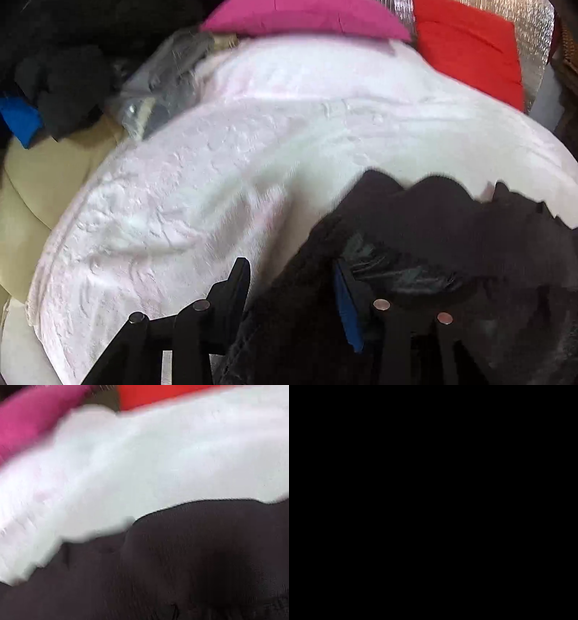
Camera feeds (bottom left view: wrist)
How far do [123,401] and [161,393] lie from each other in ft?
0.335

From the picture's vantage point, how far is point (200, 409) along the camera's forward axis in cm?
39.1

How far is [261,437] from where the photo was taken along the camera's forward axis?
0.257 m

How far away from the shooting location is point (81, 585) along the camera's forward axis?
17.7 centimetres

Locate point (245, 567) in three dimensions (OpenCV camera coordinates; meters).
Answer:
(0.060, 0.038, 0.130)

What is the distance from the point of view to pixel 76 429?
458mm

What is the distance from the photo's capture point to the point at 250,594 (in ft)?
0.391

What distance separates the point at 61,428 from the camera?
470 millimetres

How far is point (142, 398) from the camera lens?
0.553 meters

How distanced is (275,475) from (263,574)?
0.118 m

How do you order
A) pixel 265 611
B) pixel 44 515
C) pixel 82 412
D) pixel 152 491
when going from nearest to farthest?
pixel 265 611, pixel 152 491, pixel 44 515, pixel 82 412

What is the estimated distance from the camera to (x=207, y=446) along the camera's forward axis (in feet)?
0.940

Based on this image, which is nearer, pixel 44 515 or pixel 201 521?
pixel 201 521

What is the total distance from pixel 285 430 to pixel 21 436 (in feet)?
1.464

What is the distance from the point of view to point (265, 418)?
11.45 inches

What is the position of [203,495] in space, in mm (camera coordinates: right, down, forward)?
(55, -7, 224)

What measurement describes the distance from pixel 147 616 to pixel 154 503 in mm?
138

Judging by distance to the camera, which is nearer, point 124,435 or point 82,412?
point 124,435

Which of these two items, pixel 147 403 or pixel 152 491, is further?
pixel 147 403

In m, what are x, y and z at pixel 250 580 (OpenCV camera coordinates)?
(0.061, 0.045, 0.124)

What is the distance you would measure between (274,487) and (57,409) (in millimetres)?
486

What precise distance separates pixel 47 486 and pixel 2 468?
0.473 ft

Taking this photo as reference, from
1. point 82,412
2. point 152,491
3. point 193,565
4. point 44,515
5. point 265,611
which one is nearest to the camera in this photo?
point 265,611
